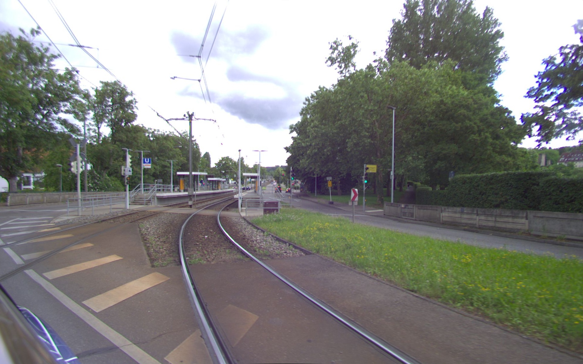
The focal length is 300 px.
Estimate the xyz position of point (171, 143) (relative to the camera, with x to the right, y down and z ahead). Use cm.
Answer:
(-2499, -799, 6535)

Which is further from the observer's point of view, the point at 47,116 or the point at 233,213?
the point at 47,116

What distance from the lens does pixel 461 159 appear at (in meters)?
25.4

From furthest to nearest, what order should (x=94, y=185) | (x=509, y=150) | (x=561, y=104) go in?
(x=94, y=185)
(x=509, y=150)
(x=561, y=104)

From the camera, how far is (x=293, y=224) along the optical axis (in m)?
11.0

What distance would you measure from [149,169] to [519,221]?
5877cm

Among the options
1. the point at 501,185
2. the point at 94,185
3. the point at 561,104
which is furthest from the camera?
the point at 94,185

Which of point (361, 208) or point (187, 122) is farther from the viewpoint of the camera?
point (361, 208)

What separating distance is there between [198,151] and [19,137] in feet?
162

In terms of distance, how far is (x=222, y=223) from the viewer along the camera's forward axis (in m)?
13.8

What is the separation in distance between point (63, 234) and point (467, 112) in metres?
25.2

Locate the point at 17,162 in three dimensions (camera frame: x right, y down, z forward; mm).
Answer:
(-23890, -1631, 26859)

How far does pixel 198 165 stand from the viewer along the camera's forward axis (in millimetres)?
76320

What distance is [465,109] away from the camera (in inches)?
897

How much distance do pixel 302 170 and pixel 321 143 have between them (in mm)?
27057

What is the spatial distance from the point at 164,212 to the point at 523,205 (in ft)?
66.7

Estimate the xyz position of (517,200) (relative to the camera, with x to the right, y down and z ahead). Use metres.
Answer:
(12.17, 0.99, 15.99)

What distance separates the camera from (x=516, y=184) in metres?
15.9

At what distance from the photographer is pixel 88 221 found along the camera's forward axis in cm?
1312

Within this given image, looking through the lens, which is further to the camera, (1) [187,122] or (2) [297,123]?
(2) [297,123]

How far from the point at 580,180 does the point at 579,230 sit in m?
4.11

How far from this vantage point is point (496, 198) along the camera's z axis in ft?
54.0

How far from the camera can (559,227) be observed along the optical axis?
34.4 feet
